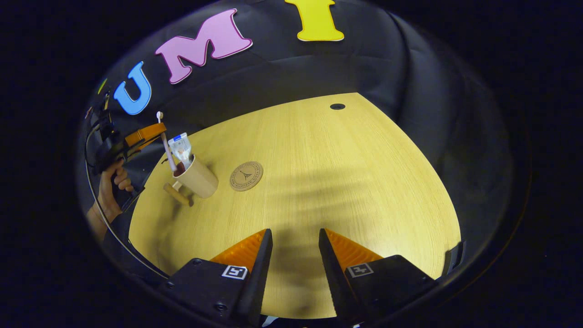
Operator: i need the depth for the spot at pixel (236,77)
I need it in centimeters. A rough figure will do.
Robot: Maybe 42 centimeters.
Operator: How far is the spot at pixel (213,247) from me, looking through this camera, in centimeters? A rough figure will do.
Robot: Approximately 22 centimeters.
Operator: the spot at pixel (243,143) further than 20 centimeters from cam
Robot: yes
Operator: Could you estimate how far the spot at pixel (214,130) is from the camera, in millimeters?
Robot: Approximately 594 millimeters.
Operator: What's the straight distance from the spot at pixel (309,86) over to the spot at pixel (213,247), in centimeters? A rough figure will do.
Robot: It comes to 66 centimeters.
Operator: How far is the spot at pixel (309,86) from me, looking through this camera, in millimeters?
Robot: 500 millimeters.
